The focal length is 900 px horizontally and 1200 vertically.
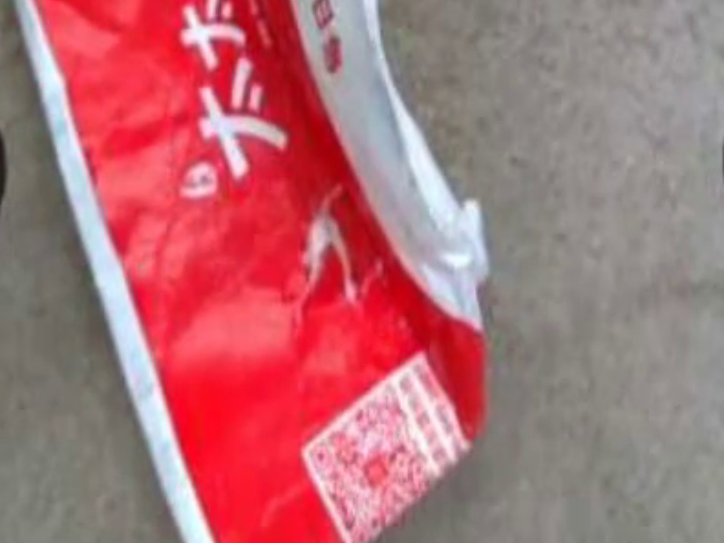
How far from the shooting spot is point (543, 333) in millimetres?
256

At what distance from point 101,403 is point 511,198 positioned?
0.401 feet

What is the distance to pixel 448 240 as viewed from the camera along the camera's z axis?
209 mm

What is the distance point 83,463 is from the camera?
0.736 ft

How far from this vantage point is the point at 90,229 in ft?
0.740

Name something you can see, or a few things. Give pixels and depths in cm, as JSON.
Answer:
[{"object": "flattened carton", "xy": [253, 234], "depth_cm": 23.1}]

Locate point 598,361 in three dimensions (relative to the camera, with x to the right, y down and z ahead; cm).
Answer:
(6.6, 1.8, 25.7)

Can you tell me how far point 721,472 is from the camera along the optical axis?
25.9cm

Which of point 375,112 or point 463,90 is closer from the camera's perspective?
point 375,112

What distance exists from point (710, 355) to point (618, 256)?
33 millimetres

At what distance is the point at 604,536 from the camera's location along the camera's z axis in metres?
0.248

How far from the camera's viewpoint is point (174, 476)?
0.220 m

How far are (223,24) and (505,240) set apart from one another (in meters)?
0.092

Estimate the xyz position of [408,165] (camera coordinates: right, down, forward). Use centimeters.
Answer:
(1.1, -1.9, 20.8)

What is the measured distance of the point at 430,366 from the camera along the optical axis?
22.8cm

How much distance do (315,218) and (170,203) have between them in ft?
0.124
